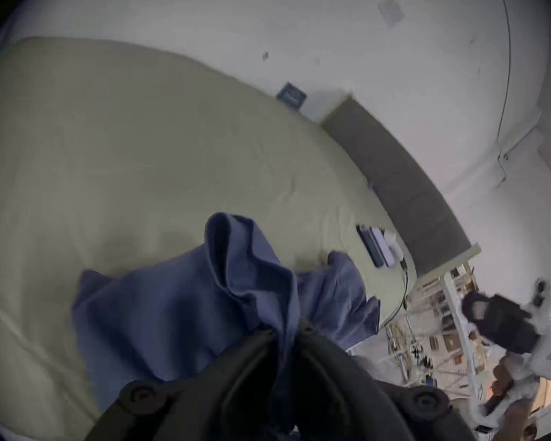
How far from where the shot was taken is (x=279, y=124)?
0.71 meters

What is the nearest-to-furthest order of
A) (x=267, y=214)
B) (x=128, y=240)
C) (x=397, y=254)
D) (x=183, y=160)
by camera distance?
1. (x=128, y=240)
2. (x=183, y=160)
3. (x=267, y=214)
4. (x=397, y=254)

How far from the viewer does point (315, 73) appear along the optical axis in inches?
39.09

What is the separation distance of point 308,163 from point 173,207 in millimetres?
489

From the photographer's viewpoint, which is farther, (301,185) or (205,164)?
(301,185)

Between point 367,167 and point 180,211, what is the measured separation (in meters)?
0.96

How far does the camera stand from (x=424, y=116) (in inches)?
55.97

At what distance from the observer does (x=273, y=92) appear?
1045 millimetres

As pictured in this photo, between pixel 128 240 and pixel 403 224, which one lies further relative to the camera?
pixel 403 224

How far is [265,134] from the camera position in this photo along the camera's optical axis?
0.56 metres

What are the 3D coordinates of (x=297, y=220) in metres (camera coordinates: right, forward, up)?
(0.044, 0.397, 0.000)

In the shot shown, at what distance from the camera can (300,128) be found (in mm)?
853

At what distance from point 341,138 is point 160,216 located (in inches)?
44.49

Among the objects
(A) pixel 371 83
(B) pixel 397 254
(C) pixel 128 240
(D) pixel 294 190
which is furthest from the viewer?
(A) pixel 371 83

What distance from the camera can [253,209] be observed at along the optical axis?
0.33 m

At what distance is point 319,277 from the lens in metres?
0.25

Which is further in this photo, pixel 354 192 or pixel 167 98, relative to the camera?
pixel 354 192

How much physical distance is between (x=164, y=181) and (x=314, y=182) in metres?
0.42

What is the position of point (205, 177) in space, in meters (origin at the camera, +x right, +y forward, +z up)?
(-0.111, 0.299, 0.069)

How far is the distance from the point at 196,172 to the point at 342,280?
0.897 feet

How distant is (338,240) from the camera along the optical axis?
0.46 meters

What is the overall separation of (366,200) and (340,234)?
361 mm

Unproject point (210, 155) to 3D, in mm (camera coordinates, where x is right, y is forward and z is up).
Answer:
(-118, 340, 118)
